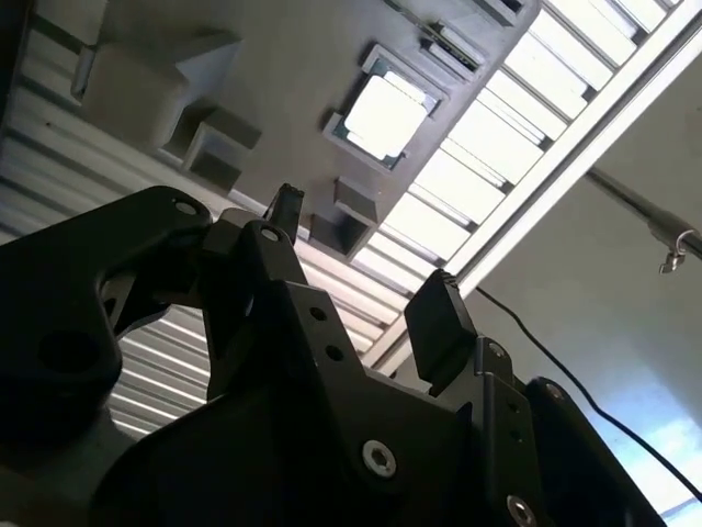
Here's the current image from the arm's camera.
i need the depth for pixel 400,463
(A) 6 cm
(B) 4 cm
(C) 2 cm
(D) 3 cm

A

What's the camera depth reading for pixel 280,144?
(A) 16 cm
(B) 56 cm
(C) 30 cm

C

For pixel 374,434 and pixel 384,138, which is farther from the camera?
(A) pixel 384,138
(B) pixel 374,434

A

